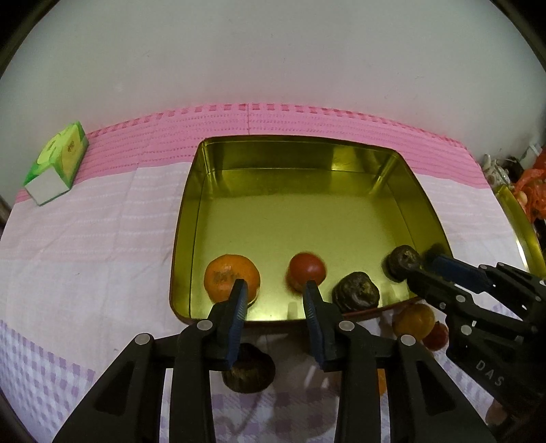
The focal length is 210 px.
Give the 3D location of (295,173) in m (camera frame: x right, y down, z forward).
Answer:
(0.027, -0.066, 0.240)

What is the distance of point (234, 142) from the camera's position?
20.2 cm

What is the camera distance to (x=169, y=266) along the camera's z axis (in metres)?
0.170

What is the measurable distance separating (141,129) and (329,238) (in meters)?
0.346

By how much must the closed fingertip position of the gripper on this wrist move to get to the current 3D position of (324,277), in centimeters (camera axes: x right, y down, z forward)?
(3.9, 0.1, 2.2)

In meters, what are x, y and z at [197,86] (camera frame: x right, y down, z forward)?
(-0.131, -0.249, 0.281)

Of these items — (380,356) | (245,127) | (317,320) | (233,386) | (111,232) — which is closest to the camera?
(380,356)

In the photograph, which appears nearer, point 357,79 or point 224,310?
point 224,310

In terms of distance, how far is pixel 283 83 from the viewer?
29.8 cm

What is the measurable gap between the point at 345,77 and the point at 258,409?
46.7 centimetres

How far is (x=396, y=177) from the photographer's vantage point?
22.5 centimetres

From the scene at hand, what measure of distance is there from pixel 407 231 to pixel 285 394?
0.213m

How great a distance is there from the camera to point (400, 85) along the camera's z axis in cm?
28.3

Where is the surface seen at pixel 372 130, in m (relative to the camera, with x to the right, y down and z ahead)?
(0.181, -0.181, 0.319)

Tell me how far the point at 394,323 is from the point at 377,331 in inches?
0.68

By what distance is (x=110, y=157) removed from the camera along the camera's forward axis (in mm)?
245

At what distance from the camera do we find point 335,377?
0.132m

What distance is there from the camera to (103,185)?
8.45 inches

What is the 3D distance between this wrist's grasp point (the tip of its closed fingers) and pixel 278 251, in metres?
0.060

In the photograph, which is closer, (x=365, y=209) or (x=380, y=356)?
(x=380, y=356)

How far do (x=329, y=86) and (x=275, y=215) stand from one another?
280 millimetres

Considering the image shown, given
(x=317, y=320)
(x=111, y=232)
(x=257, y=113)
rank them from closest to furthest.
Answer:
(x=317, y=320)
(x=111, y=232)
(x=257, y=113)

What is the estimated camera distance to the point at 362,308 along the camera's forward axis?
0.139m

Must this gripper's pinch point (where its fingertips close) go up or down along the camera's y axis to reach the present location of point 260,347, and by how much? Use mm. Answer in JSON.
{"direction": "down", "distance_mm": 56}

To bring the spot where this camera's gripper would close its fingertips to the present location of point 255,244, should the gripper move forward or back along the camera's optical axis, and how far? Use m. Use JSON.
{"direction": "forward", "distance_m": 0.060}

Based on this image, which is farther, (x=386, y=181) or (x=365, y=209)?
(x=386, y=181)

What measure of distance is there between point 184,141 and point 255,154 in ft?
0.411
